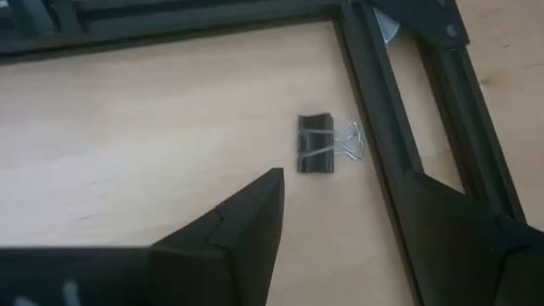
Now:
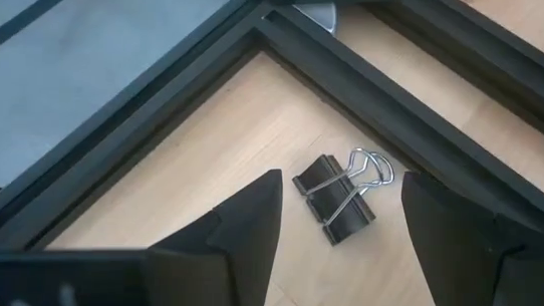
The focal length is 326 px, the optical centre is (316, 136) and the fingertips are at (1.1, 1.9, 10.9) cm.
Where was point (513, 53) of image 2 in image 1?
[483, 137]
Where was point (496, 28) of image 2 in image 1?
[486, 116]
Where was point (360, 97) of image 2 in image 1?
[375, 95]
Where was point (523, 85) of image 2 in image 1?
[474, 157]
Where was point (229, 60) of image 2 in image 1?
[304, 13]
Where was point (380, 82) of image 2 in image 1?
[394, 99]
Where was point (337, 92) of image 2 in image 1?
[363, 84]
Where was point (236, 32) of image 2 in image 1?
out of view
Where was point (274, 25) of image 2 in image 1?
[353, 12]
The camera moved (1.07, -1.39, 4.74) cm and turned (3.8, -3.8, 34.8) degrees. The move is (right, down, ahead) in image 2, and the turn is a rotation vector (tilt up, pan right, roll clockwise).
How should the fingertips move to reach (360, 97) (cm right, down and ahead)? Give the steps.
Match in image 1: (375, 95)
Lens distortion: small
Without the rotation = (375, 95) rotated by (-3.8, 3.8, -34.8) degrees = (368, 82)
Shift in y = 82 - 97 = -15 px
Pixels from centre = 82 - 136 = -54 px
Depth = (focal length * move down - pixels from centre * move ahead) / shift = (326 * (-1.39) - (-54) * 4.74) / (-15) = (-453.14 - (-255.96)) / (-15) = -197.18 / (-15) = 13.1 cm
Right of the camera = (x - centre x) * depth / focal length = (360 - 316) * 13.1 / 326 = 1.8 cm
Down from the camera = (y - centre y) * depth / focal length = (97 - 136) * 13.1 / 326 = -1.6 cm
Offset = (right, down, depth) - fingertips = (1.8, -1.6, 13.1) - (1.1, 1.9, 10.9) = (0.7, -3.5, 2.2) cm
Would the fingertips close on that exact spot? no
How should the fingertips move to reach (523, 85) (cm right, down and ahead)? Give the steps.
Match in image 1: (474, 157)
Lens distortion: small
Without the rotation = (474, 157) rotated by (-3.8, 3.8, -34.8) degrees = (489, 75)
Shift in x = 489 - 523 = -34 px
Pixels from centre = 489 - 316 = 173 px
Depth = (focal length * move right - pixels from centre * move ahead) / shift = (326 * 1.07 - 173 * 4.74) / (-34) = (348.82 - 820.02) / (-34) = -471.2 / (-34) = 13.9 cm
Right of the camera = (x - centre x) * depth / focal length = (523 - 316) * 13.9 / 326 = 8.8 cm
Down from the camera = (y - centre y) * depth / focal length = (85 - 136) * 13.9 / 326 = -2.2 cm
Offset = (right, down, depth) - fingertips = (8.8, -2.2, 13.9) - (1.1, 1.9, 10.9) = (7.7, -4.1, 3.0) cm
Would the fingertips close on that exact spot? no
